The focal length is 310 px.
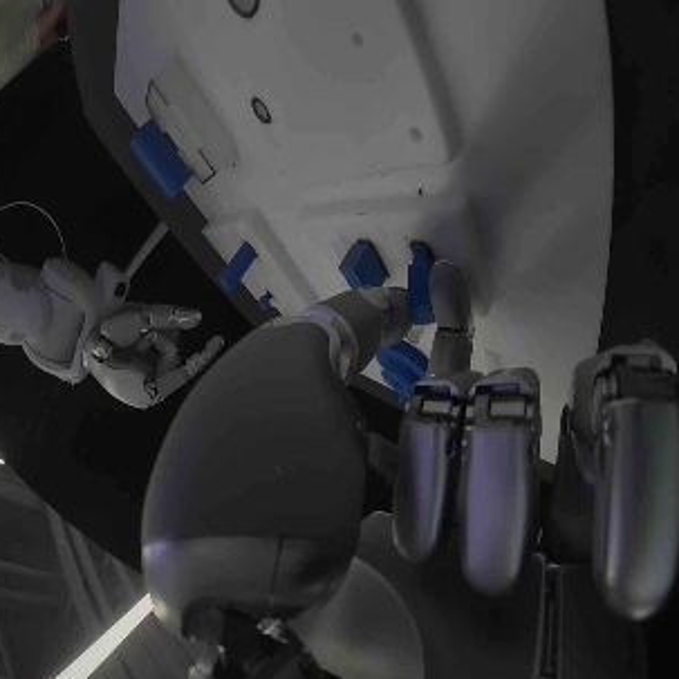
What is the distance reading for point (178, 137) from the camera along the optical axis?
195 mm

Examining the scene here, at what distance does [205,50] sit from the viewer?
4.90 inches

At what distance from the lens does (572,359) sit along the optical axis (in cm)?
12.3

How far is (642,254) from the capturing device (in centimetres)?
7.0

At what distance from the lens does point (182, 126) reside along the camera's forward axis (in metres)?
0.174

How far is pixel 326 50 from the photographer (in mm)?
89

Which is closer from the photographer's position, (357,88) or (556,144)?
(556,144)

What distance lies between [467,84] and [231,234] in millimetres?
253

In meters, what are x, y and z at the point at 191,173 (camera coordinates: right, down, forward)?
(-0.140, -0.121, 0.255)

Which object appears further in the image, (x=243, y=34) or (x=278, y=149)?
(x=278, y=149)

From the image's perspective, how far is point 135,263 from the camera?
119.6 centimetres

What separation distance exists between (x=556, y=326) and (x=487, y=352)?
57 mm

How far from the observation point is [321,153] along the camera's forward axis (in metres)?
0.131

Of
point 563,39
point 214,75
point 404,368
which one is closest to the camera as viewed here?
point 563,39

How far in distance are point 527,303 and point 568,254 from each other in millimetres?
34

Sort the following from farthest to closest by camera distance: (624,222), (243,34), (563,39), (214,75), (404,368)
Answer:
(404,368), (214,75), (243,34), (624,222), (563,39)

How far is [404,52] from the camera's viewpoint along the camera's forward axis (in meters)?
0.073

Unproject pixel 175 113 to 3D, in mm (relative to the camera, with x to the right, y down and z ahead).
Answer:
(-109, -115, 164)

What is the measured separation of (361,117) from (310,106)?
2.6 centimetres

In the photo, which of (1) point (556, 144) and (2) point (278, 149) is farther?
(2) point (278, 149)

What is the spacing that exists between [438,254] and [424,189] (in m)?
0.024

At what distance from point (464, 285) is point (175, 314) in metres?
0.341

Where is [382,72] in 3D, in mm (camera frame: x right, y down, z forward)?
(11, -68, 83)
